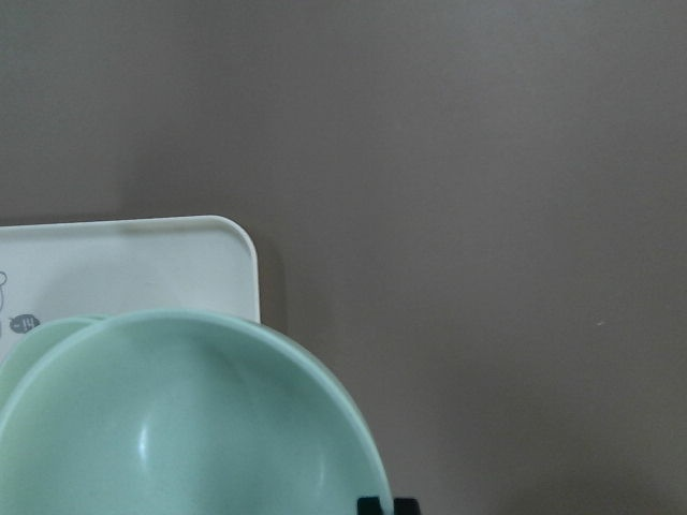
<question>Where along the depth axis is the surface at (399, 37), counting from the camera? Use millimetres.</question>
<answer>349 mm</answer>
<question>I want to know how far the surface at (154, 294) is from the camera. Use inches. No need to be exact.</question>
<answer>14 in</answer>
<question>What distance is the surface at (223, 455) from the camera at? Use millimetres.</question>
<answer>193 mm</answer>
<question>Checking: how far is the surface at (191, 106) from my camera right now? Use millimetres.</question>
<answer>366 mm</answer>
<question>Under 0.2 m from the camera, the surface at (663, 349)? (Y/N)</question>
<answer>N</answer>
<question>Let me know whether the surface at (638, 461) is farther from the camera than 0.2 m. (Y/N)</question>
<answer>Y</answer>
